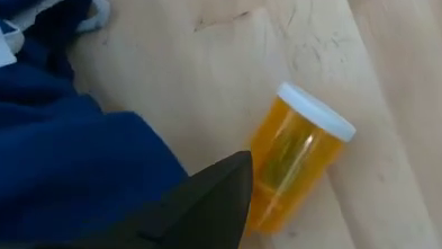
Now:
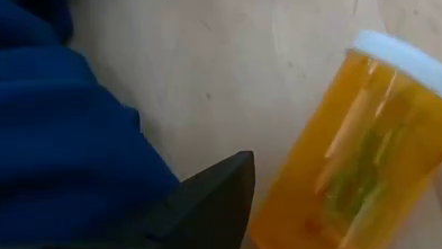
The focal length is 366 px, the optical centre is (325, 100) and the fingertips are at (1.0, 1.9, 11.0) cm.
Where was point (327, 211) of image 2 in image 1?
[263, 184]
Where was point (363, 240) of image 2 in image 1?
[285, 201]
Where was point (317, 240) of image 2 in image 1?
[258, 200]
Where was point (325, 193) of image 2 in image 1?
[262, 172]
